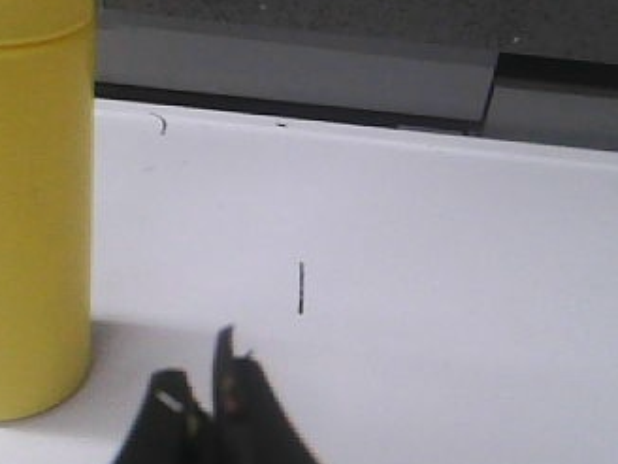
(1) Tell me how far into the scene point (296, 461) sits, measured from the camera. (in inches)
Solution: ~3.5in
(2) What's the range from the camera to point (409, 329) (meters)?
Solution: ~0.400m
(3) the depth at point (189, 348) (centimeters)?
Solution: ~36.9cm
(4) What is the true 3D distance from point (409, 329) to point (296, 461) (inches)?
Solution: ~12.3in
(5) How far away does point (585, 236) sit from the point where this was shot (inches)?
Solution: ~18.9in
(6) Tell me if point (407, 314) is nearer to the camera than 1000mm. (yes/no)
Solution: yes
